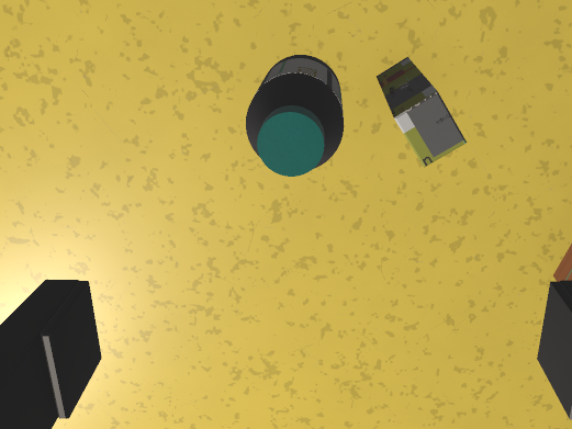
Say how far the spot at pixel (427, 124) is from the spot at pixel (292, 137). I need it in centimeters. 6.0
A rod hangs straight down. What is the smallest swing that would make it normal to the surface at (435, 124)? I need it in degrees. 0
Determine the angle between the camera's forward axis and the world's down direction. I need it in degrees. 24
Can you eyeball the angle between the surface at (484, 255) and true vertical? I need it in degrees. 90
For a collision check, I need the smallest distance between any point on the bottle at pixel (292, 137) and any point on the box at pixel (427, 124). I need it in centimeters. 2.3
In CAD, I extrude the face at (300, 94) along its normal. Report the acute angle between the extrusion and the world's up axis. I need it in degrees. 62
